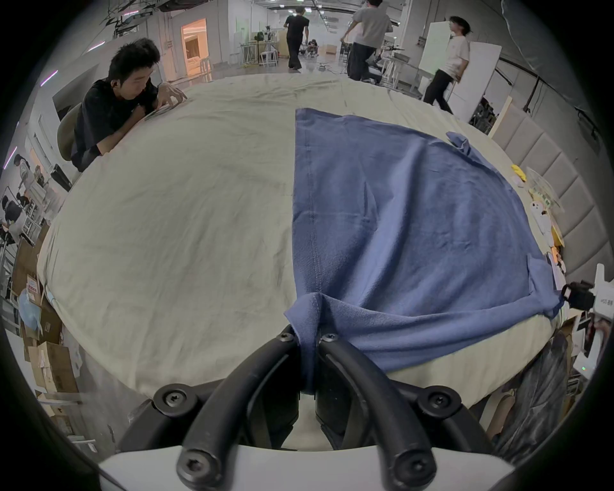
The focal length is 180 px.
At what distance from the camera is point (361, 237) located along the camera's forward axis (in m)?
0.182

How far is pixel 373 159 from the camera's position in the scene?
0.830ft

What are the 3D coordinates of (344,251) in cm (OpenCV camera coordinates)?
(3.5, 0.5, 17.0)

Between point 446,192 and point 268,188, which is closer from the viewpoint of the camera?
point 268,188

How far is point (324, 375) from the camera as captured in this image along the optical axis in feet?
0.243

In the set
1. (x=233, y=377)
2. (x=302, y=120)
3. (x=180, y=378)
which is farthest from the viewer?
(x=302, y=120)

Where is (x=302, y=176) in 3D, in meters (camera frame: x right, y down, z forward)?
(-0.006, -0.088, 0.218)

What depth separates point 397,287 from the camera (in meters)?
0.162

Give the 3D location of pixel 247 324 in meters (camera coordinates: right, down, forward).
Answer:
(-0.050, 0.065, 0.137)

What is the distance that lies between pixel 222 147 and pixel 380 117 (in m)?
0.378

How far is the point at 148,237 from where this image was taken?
0.534 feet

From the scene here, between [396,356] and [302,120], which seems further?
[302,120]

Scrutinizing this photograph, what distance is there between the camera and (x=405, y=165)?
258mm

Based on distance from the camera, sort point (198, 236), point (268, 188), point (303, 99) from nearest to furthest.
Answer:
1. point (198, 236)
2. point (268, 188)
3. point (303, 99)

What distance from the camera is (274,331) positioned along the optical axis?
0.450 ft

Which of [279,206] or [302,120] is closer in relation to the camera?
[279,206]

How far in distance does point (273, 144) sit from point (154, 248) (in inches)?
8.68

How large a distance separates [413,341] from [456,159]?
17.85 inches

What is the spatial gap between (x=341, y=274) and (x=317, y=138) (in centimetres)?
23.1

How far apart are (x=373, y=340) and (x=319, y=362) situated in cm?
6.9

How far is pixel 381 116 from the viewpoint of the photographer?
1.203ft

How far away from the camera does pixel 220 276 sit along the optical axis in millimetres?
153

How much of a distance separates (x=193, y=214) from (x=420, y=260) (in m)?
0.260
